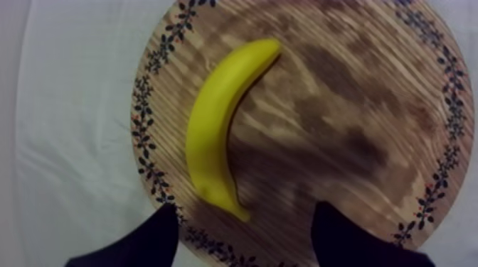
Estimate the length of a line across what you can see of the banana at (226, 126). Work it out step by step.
Physical size ≈ 14.3 cm
Opposite edges: (213, 204), (241, 46)
Apparent size = √((241 - 213)² + (204 - 46)²) = 160 px
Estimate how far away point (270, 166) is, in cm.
24.3
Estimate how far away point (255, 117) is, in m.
0.242
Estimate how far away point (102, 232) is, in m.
0.322
